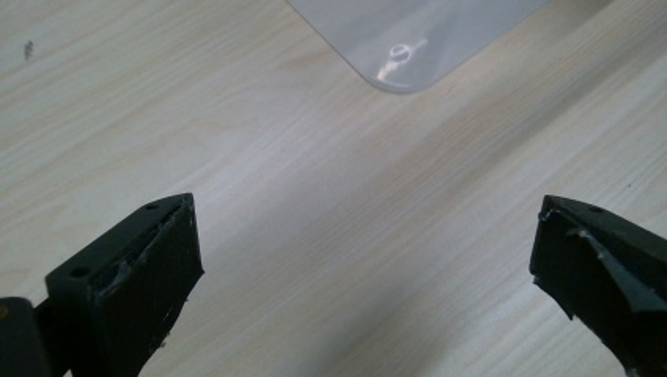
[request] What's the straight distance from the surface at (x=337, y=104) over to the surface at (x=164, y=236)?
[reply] ~14.7 centimetres
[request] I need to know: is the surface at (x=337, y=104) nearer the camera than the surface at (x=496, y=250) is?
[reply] No
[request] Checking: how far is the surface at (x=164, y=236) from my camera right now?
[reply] ~7.4 centimetres
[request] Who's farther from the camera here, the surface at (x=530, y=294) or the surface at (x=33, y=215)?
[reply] The surface at (x=33, y=215)
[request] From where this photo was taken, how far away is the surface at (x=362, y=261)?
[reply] ~17.1 centimetres
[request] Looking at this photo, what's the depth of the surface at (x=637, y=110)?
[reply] ~19.0 centimetres
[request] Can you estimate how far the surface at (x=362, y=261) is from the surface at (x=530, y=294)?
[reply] ~8.1 centimetres
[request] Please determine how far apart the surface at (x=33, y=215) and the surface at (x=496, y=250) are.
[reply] ~24.9 centimetres
